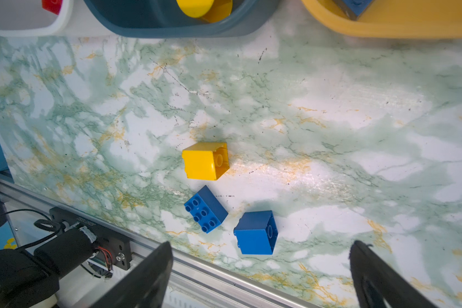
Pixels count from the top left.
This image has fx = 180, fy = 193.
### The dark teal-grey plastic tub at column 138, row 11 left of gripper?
yes

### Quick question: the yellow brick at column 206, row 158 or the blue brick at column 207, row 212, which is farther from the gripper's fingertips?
the blue brick

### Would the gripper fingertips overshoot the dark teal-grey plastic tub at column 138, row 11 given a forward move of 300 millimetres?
yes

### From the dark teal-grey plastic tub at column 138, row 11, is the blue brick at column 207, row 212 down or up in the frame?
down

